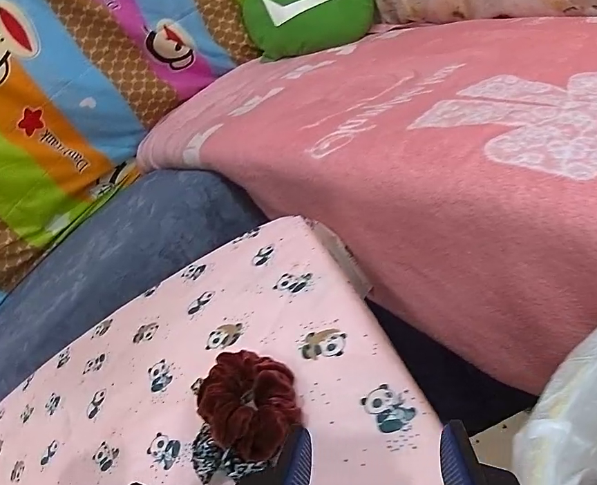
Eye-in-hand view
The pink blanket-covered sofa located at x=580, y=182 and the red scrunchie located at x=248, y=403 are 27.9 cm apart.
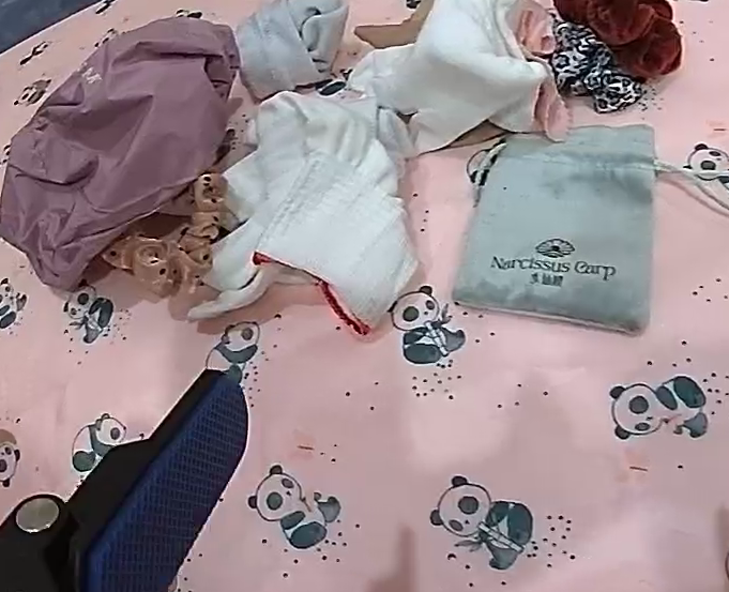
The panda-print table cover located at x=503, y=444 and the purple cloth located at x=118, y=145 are 19.1 cm apart.
